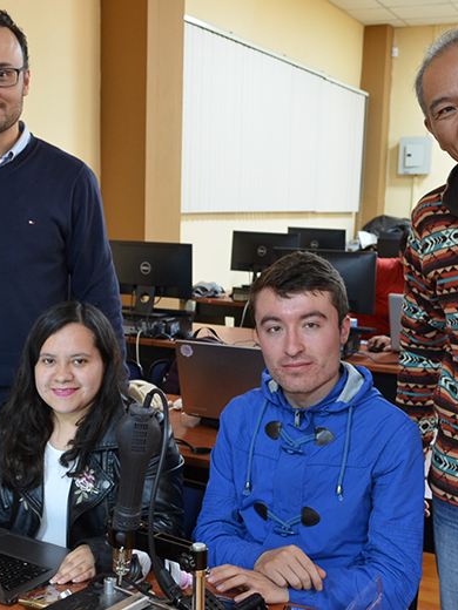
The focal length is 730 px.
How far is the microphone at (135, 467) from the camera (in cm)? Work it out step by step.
Edge pixels: (139, 403), (133, 531)
Real size parallel to the image plane ≈ 14.7 cm
Size in pixels = √((139 − 133)² + (531 − 403)²) = 128 px
Distance from the camera = focal length × real size / size in pixels = 730 × 14.7 / 128 = 83.8 cm
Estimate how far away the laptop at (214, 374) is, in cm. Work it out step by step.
Edge pixels: (177, 367), (265, 367)
Real size parallel to the image plane ≈ 28.1 cm
Size in pixels = 265 − 177 = 88 px
Distance from the camera = focal length × real size / size in pixels = 730 × 28.1 / 88 = 233.1 cm
